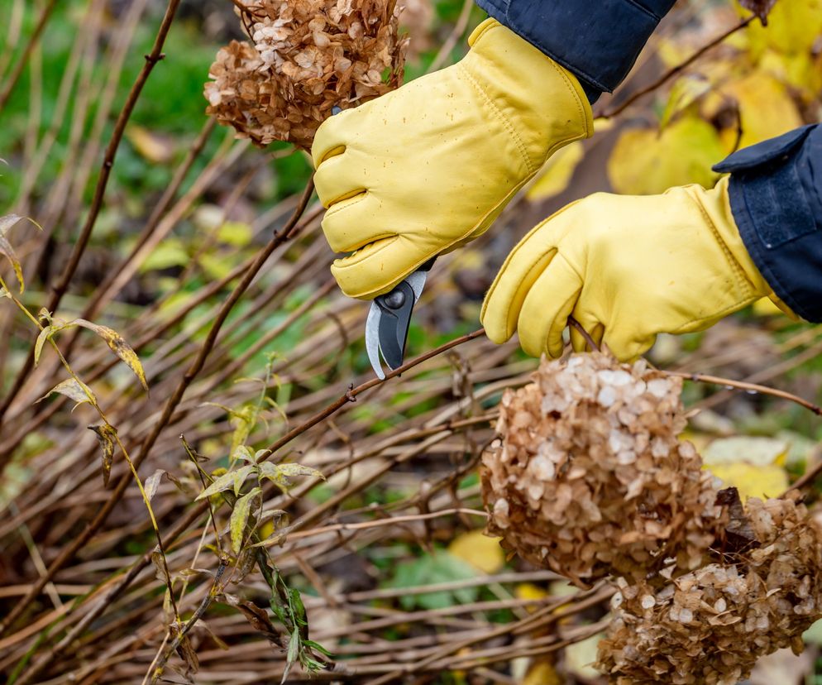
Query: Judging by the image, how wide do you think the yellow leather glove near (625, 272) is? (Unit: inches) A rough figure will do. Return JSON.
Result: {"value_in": 5}
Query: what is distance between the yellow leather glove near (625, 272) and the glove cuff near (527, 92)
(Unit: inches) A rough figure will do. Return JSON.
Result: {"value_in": 6}
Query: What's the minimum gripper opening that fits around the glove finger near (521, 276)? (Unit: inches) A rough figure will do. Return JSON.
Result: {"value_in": 1}
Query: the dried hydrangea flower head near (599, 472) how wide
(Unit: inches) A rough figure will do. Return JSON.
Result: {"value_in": 6}
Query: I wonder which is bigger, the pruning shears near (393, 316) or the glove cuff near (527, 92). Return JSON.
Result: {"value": "pruning shears"}
